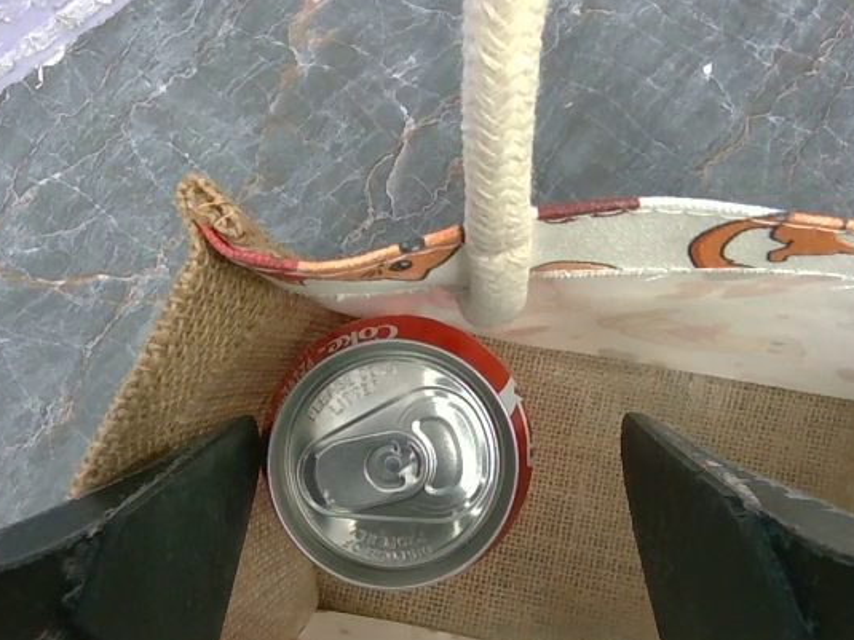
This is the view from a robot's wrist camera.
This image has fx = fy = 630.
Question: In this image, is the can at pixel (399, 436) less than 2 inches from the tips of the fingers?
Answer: Yep.

